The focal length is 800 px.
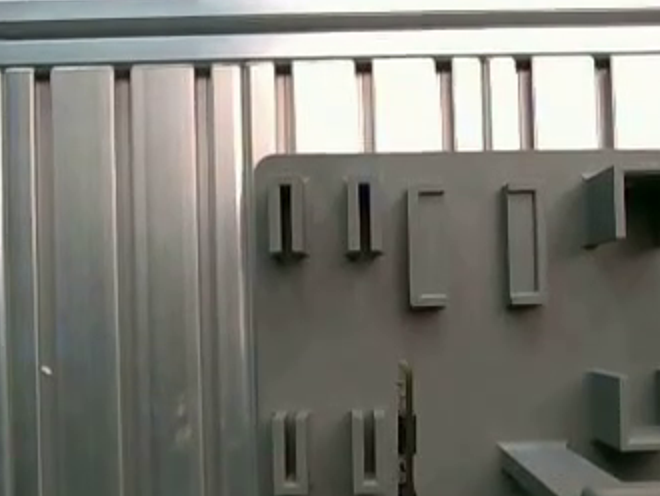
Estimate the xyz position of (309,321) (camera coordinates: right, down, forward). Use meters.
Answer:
(-0.010, 0.035, 0.380)

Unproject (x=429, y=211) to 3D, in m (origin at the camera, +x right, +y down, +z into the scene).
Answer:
(0.047, -0.017, 0.375)

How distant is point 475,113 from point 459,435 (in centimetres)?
15.7

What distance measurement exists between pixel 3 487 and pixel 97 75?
20.6 centimetres

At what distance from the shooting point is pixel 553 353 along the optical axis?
1.235ft

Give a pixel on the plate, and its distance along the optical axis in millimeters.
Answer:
(519, 401), 375 millimeters

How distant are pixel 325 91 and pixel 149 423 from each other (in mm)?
183

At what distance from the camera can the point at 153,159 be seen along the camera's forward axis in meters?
0.394

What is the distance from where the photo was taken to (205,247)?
0.389 metres

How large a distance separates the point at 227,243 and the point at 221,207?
0.018m

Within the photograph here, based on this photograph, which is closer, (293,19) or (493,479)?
(493,479)

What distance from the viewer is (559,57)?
395 mm

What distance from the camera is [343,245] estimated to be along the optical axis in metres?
0.382

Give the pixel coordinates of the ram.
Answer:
(407, 471)

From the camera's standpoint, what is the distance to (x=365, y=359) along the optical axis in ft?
1.240

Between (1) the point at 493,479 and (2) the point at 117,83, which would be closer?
(1) the point at 493,479

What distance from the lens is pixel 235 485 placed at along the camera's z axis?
379mm

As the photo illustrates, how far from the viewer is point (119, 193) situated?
0.393 meters
